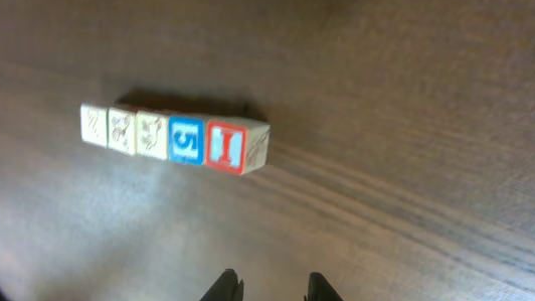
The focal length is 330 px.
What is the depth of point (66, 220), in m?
0.354
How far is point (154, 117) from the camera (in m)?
0.225
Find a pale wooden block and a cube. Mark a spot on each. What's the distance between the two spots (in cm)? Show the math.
Pale wooden block: pixel (94, 113), depth ≈ 25.3 cm
Cube: pixel (236, 135), depth ≈ 19.7 cm
Offset in the image plane ≈ 12.0 cm
Depth offset = 25.3 - 19.7 = 5.6 cm
Straight-line distance = √(offset in the image plane² + depth offset²) = √(12.0² + 5.6²) = 13.2 cm
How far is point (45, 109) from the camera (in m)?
0.331
